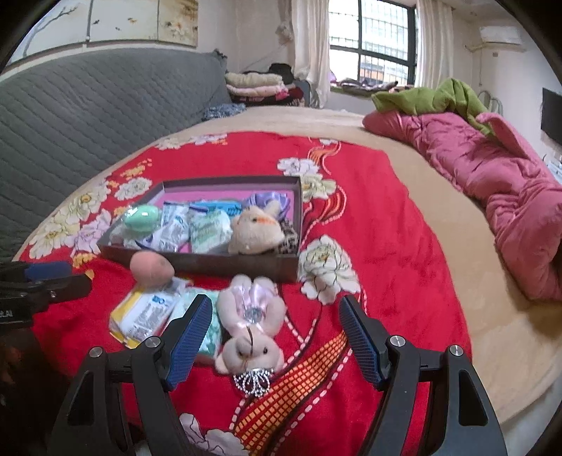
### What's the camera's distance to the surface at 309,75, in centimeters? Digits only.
201.0

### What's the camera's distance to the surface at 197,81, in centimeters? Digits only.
110.0

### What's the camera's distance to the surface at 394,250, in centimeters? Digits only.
27.6

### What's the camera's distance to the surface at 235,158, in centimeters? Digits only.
54.5

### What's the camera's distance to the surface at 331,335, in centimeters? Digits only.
17.8

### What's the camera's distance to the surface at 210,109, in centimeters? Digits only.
126.4

